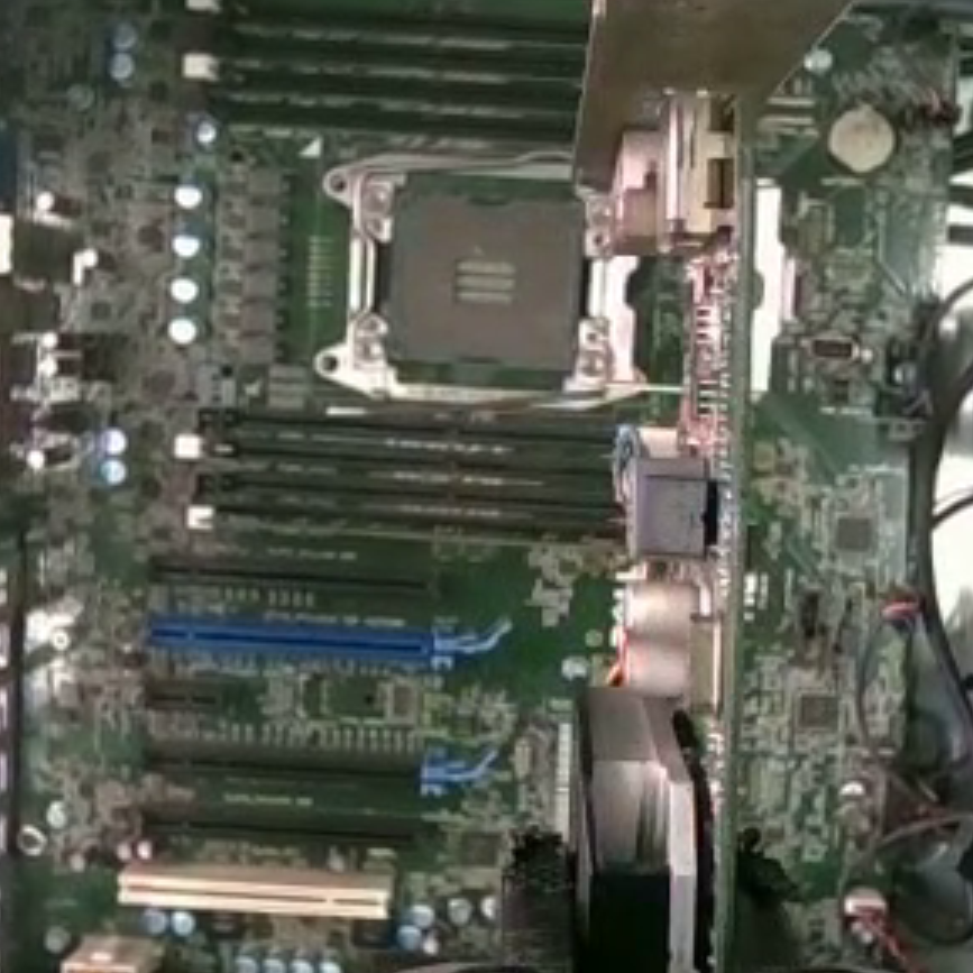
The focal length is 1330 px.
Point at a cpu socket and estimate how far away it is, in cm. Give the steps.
Location: (489, 284)
Endpoints: (350, 279), (623, 287)
Size in the image = sqrt((623 - 350)^2 + (287 - 279)^2) = 273 px
Physical size ≈ 8.5 cm
Depth = focal length * physical size / size in the image = 1330 * 8.5 / 273 = 41.4 cm
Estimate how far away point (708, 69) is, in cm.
12.9
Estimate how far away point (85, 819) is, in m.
0.429
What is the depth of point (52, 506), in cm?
42.0
